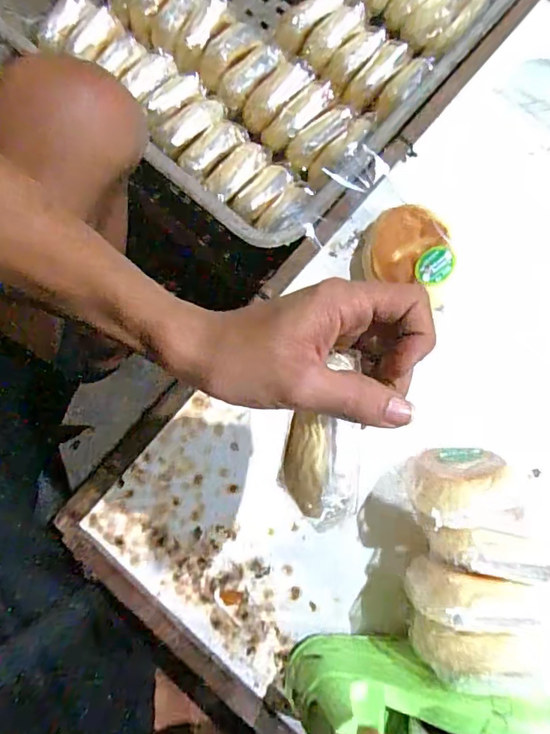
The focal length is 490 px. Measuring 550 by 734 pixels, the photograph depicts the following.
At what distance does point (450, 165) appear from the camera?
18.95 inches

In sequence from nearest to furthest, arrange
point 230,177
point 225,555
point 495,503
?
point 495,503 < point 225,555 < point 230,177

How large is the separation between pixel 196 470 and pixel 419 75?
1.575 feet

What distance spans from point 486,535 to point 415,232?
0.251m

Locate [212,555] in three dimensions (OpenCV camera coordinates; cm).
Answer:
(-5.6, 15.9, 44.9)

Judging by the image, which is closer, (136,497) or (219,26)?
(136,497)

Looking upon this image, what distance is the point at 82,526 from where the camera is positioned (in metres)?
0.445

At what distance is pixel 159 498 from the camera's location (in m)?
0.454

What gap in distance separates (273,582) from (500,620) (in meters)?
0.178

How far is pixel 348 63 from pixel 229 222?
0.266m

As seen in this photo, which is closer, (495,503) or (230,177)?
(495,503)

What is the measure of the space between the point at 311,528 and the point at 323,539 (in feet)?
0.046

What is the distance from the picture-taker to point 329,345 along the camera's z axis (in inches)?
9.53

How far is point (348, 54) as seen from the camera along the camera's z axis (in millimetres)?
551

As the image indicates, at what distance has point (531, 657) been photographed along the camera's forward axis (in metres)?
0.364

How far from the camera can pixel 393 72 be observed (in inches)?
20.89

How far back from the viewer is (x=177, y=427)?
0.456m

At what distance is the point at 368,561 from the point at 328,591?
42 millimetres

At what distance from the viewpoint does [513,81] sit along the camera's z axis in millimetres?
481

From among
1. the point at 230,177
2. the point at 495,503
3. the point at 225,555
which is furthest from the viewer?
the point at 230,177

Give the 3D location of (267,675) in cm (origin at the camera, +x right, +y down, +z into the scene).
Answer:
(-0.8, 24.8, 43.6)

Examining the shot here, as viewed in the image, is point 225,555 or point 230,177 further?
point 230,177

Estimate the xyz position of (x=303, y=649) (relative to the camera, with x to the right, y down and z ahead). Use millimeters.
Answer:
(22, 221, 423)
